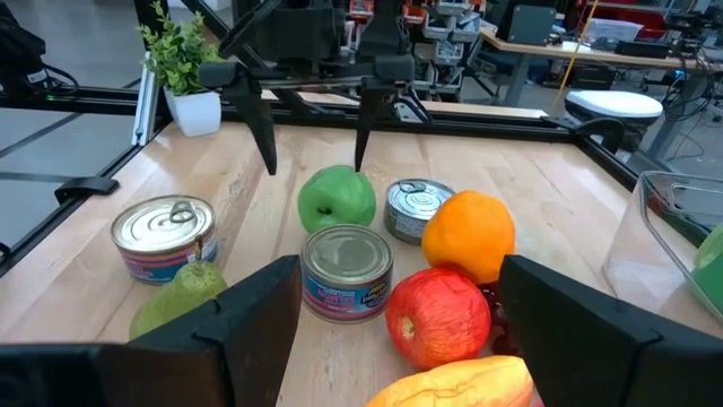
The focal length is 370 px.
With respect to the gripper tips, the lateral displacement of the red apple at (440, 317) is 1.5in right.
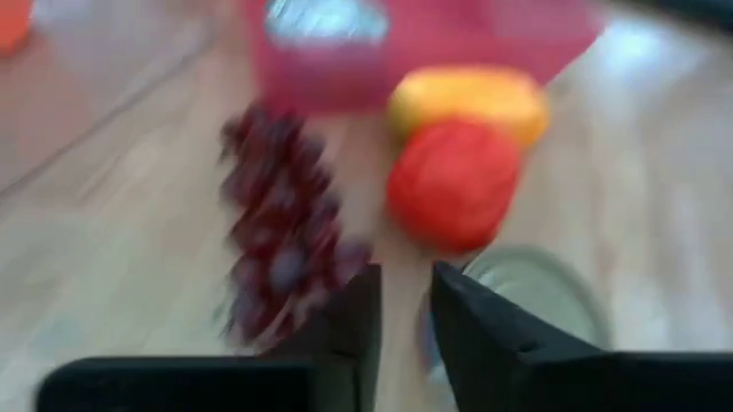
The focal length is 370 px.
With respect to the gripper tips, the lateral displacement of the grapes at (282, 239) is 1.9in left.
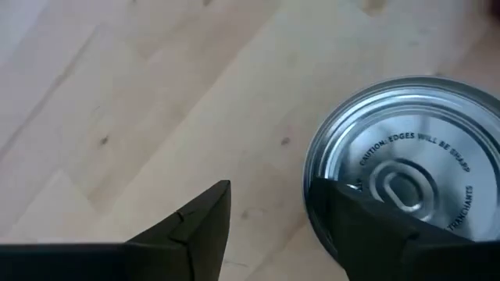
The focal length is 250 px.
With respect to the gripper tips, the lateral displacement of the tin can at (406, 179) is 2.3in right.
